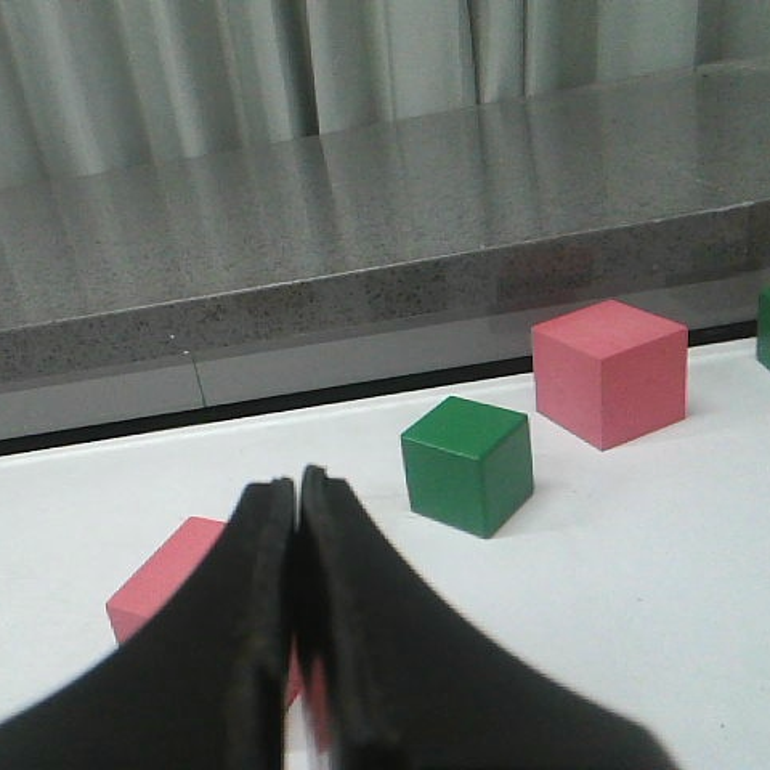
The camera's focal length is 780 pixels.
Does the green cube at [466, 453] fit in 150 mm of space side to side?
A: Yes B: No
A
